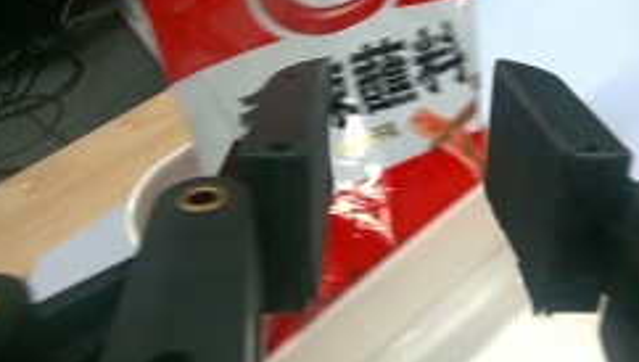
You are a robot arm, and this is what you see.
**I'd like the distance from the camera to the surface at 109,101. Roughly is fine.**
58 inches

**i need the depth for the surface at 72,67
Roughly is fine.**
63 inches

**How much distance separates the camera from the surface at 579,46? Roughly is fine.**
13 inches

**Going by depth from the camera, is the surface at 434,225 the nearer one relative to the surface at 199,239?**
no

